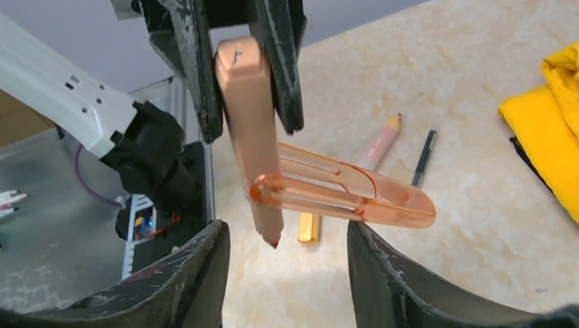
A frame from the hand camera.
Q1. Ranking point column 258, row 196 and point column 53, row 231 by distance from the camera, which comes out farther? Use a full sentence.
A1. When point column 258, row 196 and point column 53, row 231 are compared by camera distance, the farther is point column 53, row 231.

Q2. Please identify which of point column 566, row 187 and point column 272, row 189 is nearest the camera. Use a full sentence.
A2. Between point column 566, row 187 and point column 272, row 189, the one closer to the camera is point column 272, row 189.

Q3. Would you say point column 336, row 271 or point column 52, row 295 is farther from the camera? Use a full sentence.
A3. From the camera's viewpoint, the farther of point column 336, row 271 and point column 52, row 295 is point column 52, row 295.

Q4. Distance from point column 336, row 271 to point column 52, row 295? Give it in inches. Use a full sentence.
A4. From point column 52, row 295 to point column 336, row 271 it is 14.9 inches.

